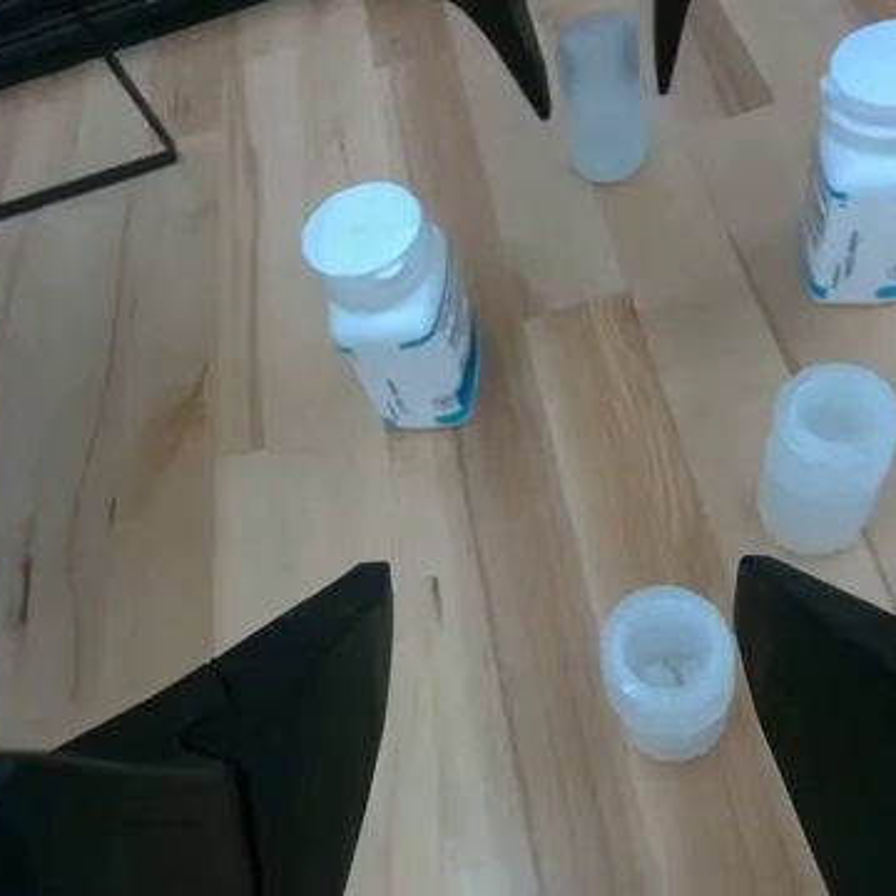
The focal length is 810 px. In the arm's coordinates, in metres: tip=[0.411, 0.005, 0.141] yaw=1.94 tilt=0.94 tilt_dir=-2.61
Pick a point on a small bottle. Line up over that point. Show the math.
Small bottle: pixel (670, 665)
Where the gripper would land: (638, 794)
Gap right in the picture ≈ 0.013 m
Gap up in the picture ≈ 0.017 m
Picture right, in the arm's axes = (cos(yaw), sin(yaw)) = (cos(1.94), sin(1.94)) = (-0.361, 0.933)
Picture up, in the arm's axes = (-sin(yaw), cos(yaw)) = (-0.933, -0.361)
Move = gap right * picture right + gap up * picture up = 0.013 * (-0.361, 0.933) + 0.017 * (-0.933, -0.361) = (-0.021, 0.006) m
Target = tip + move = (0.411, 0.005) + (-0.021, 0.006) = (0.390, 0.011) m
Length of the move = sqrt((-0.021)^2 + 0.006^2) = 0.022 m
Lined up already (within 0.02 m)? 0.022 >= 0.02, so no
